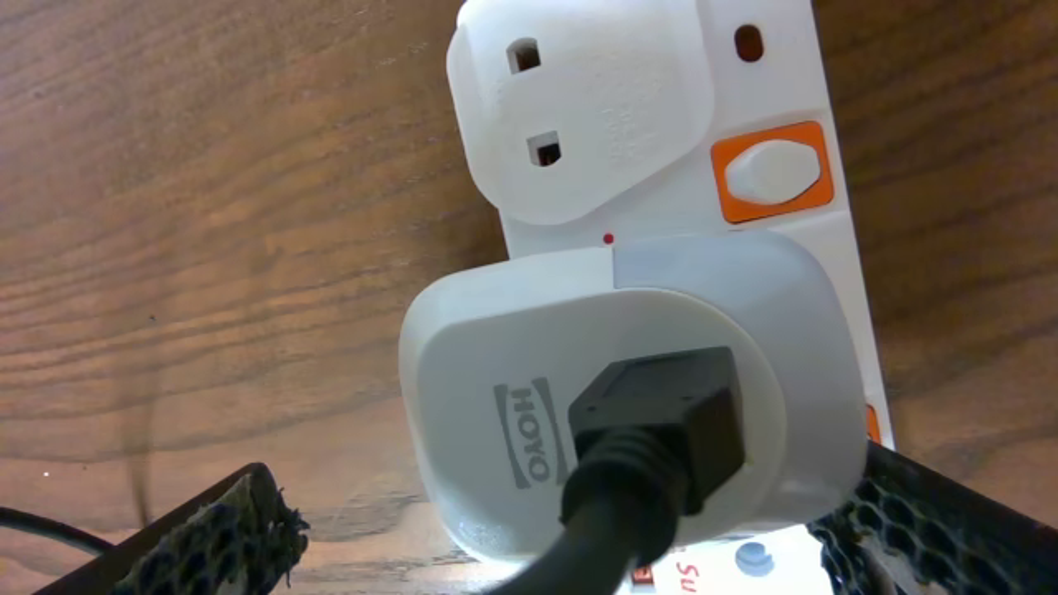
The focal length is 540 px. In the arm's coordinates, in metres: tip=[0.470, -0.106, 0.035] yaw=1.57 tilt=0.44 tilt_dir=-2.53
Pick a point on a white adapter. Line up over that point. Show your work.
White adapter: at (496, 354)
Where the gripper would land: (522, 491)
Gap right in the picture ~ 0.000 m
Gap up in the picture ~ 0.027 m
Picture right, in the arm's axes = (cos(yaw), sin(yaw)) = (cos(1.57), sin(1.57)) = (0.001, 1.000)
Picture up, in the arm's axes = (-sin(yaw), cos(yaw)) = (-1.000, 0.001)
Move = gap right * picture right + gap up * picture up = 0.000 * (0.001, 1.000) + 0.027 * (-1.000, 0.001) = (-0.027, 0.000) m
Target = tip + move = (0.470, -0.106) + (-0.027, 0.000) = (0.443, -0.106) m
Distance to move = sqrt((-0.027)**2 + 0.000**2) = 0.027 m
Lined up already (within 0.02 m)? 0.027 >= 0.02, so no
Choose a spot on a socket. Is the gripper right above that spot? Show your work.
Socket: at (777, 58)
Where the gripper would land: (522, 491)
Gap right in the picture ~ 0.042 m
Gap up in the picture ~ 0.078 m
Picture right, in the arm's axes = (cos(yaw), sin(yaw)) = (cos(1.57), sin(1.57)) = (0.001, 1.000)
Picture up, in the arm's axes = (-sin(yaw), cos(yaw)) = (-1.000, 0.001)
Move = gap right * picture right + gap up * picture up = 0.042 * (0.001, 1.000) + 0.078 * (-1.000, 0.001) = (-0.078, 0.042) m
Target = tip + move = (0.470, -0.106) + (-0.078, 0.042) = (0.392, -0.064) m
Distance to move = sqrt((-0.078)**2 + 0.042**2) = 0.089 m
Lined up (within 0.02 m)? 0.089 >= 0.02, so no
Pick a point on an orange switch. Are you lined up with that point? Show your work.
Orange switch: at (769, 174)
Where the gripper would land: (522, 491)
Gap right in the picture ~ 0.042 m
Gap up in the picture ~ 0.057 m
Picture right, in the arm's axes = (cos(yaw), sin(yaw)) = (cos(1.57), sin(1.57)) = (0.001, 1.000)
Picture up, in the arm's axes = (-sin(yaw), cos(yaw)) = (-1.000, 0.001)
Move = gap right * picture right + gap up * picture up = 0.042 * (0.001, 1.000) + 0.057 * (-1.000, 0.001) = (-0.057, 0.042) m
Target = tip + move = (0.470, -0.106) + (-0.057, 0.042) = (0.413, -0.064) m
Distance to move = sqrt((-0.057)**2 + 0.042**2) = 0.071 m
Lined up (within 0.02 m)? 0.071 >= 0.02, so no
